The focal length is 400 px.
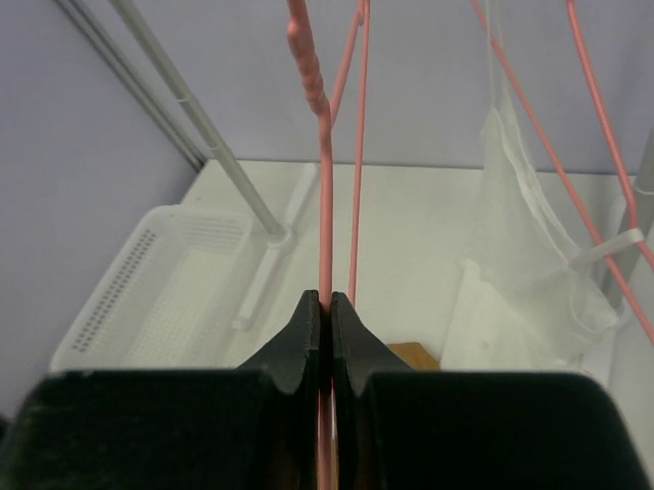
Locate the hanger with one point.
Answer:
(326, 204)

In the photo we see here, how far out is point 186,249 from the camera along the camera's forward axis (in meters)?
0.822

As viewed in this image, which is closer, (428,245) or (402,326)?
(402,326)

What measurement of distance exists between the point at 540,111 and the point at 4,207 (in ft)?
2.844

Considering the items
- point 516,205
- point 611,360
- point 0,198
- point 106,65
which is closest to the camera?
point 516,205

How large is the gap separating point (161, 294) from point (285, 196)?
314mm

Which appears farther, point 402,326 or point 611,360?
point 402,326

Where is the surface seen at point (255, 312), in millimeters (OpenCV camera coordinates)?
(-129, 109, 685)

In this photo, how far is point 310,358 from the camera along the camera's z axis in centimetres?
8.6

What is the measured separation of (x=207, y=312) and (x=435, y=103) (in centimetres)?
48.2

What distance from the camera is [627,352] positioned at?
483mm

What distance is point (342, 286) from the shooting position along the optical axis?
668 mm

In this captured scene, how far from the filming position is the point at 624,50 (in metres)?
0.469

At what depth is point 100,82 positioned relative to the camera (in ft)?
2.534

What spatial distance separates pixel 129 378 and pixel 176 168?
3.342 feet

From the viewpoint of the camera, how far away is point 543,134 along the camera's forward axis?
1.910ft

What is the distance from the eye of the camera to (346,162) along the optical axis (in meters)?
0.825

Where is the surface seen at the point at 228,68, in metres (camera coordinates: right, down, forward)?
(-0.185, -0.325, 0.716)
